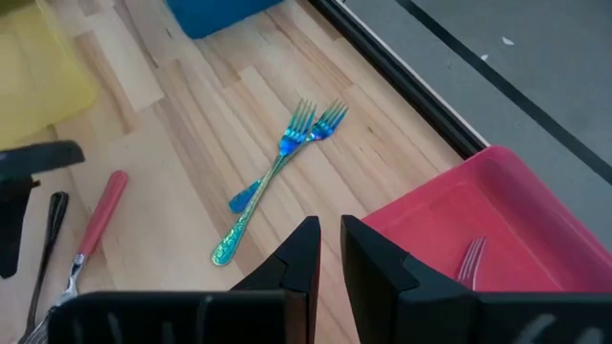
If you tore the picture into two strips with a vertical tear separating the blue fork seen at 296,135 from the red-handled fork seen at 118,181, which strip would the red-handled fork seen at 118,181 be on, the left or right strip? left
If I tell the robot to shift its gripper rightward in the camera frame, will that help it reach the red-handled fork seen at 118,181? no
After the wrist spins the camera 180 degrees about its viewing axis, where does the red tray seen at 488,200 appear, left or right? left
